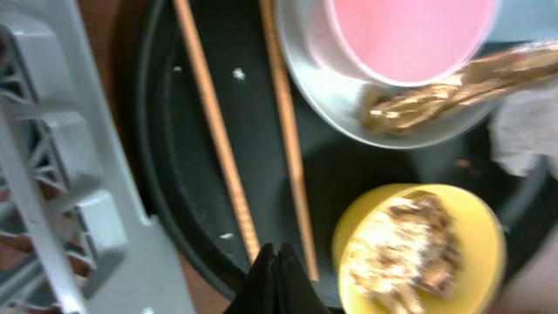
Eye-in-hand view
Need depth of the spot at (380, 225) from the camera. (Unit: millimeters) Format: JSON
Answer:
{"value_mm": 217}
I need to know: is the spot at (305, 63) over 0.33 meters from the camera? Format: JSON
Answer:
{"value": false}
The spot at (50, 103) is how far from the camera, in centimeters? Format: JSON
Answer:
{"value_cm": 12.9}
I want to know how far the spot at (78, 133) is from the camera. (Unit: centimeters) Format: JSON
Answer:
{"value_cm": 13.6}
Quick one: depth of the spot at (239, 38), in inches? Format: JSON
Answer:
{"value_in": 7.6}
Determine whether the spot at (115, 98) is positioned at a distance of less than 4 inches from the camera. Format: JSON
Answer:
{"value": false}
